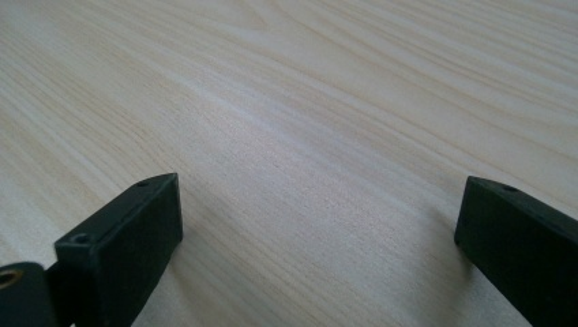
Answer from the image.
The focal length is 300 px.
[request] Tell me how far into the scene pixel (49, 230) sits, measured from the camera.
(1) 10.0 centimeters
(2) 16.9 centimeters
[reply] 1
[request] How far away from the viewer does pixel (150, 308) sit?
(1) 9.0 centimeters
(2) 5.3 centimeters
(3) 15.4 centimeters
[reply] 1
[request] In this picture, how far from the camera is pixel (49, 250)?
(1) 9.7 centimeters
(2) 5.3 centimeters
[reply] 1
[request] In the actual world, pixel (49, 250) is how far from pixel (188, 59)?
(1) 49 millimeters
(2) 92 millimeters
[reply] 2
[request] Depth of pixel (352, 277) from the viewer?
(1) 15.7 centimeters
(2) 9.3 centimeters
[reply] 2
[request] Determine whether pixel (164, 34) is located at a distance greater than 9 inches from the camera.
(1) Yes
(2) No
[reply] 2
